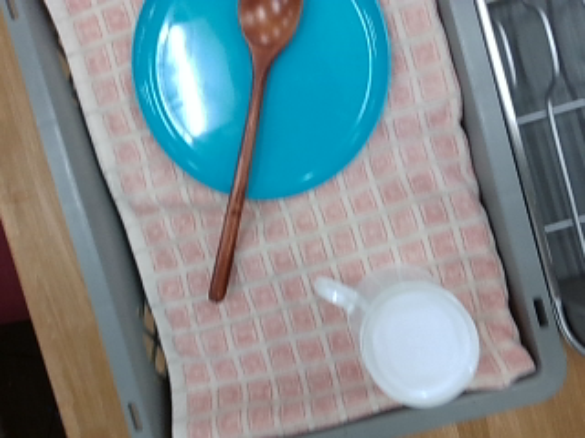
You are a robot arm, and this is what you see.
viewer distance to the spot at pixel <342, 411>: 380mm
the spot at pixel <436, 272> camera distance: 394mm
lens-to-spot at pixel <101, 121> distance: 404mm
